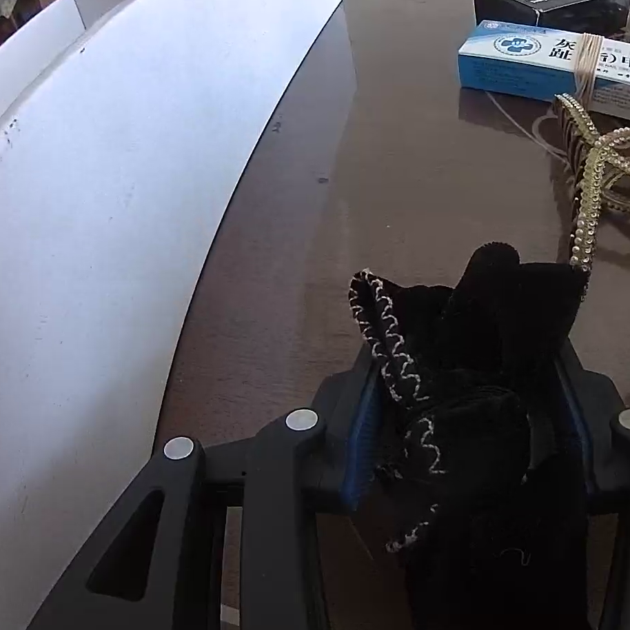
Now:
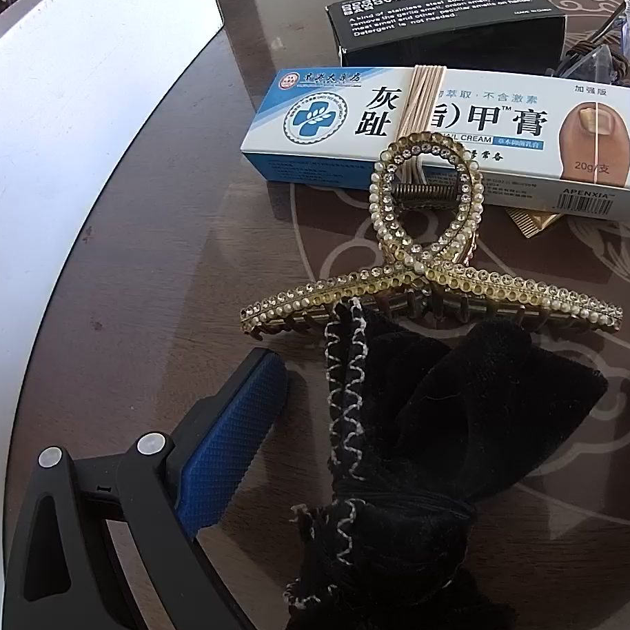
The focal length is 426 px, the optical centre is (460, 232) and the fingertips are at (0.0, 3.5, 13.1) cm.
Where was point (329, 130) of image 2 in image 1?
[530, 52]
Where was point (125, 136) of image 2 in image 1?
[294, 61]
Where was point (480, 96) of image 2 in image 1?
[627, 53]
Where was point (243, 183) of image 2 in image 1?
[427, 90]
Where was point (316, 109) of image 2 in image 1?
[517, 41]
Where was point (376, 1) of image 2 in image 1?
out of view
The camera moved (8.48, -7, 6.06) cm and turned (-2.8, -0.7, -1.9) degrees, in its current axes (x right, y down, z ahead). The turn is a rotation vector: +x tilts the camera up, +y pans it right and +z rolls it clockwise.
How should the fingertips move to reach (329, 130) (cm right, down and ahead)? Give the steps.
In image 1: (530, 52)
Lens distortion: noticeable, but triangulation still works here
With the camera's turn undone = (530, 52) rotated by (2.8, 0.7, 1.9) degrees = (543, 29)
Disparity in x = 543 - 329 = 214 px
Pixels from centre = 543 - 460 = 83 px
Depth = (focal length * move right - pixels from centre * move ahead) / disparity = (426 * 8.48 - 83 * 6.06) / 214 = (3612.48 - 502.98) / 214 = 3109.5 / 214 = 14.5 cm
Right of the camera: about -4.7 cm
Down from the camera: about -3.7 cm
From the fingertips = (right, down, depth) - fingertips = (-4.7, -3.7, 14.5) - (0.0, 3.5, 13.1) = (-4.7, -7.2, 1.4) cm
Between the fingers? no
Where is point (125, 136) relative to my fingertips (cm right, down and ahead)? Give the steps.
In image 1: (294, 61)
Lens distortion: too large to triangulate
Depth: about 17.4 cm
Right of the camera: about -18.3 cm
Down from the camera: about -5.2 cm
From the fingertips = (right, down, depth) - fingertips = (-18.3, -5.2, 17.4) - (0.0, 3.5, 13.1) = (-18.3, -8.7, 4.3) cm
Between the fingers? no
